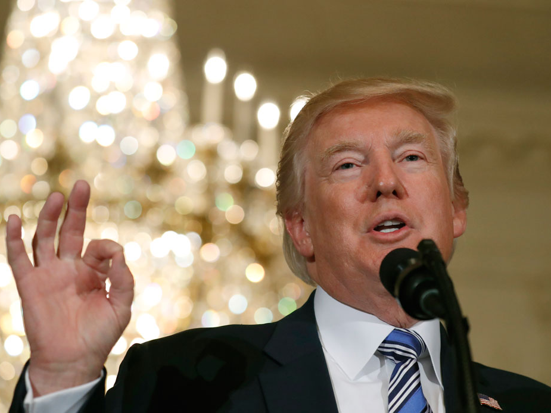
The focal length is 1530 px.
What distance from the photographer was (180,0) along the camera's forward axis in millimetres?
9154

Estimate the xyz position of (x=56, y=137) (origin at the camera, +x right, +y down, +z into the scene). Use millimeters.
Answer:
(-682, -216, 4770)

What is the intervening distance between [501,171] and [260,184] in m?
5.59

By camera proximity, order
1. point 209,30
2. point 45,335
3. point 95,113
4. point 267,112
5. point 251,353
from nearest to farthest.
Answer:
point 45,335
point 251,353
point 95,113
point 267,112
point 209,30

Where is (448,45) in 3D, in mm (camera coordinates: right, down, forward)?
(1152, -1071, 10193)

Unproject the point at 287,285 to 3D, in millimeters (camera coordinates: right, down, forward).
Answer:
(43, 286, 5516)

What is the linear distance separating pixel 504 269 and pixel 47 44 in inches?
249

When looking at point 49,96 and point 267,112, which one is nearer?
point 49,96

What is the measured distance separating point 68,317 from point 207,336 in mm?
699

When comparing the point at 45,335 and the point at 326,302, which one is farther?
the point at 326,302

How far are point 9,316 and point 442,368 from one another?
5.17 ft

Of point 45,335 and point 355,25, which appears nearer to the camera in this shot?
point 45,335

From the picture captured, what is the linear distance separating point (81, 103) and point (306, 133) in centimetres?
111

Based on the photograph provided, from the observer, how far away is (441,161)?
3791 mm

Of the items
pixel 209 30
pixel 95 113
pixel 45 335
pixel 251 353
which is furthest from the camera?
pixel 209 30

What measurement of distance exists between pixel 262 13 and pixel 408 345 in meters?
6.51

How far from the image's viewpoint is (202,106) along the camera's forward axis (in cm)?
981

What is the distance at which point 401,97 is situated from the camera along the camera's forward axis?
12.7 feet

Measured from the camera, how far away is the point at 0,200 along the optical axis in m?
4.74

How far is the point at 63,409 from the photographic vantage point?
257 cm

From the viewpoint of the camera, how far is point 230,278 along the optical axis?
5238 mm

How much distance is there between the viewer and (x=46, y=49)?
192 inches

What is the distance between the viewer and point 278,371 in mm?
3115
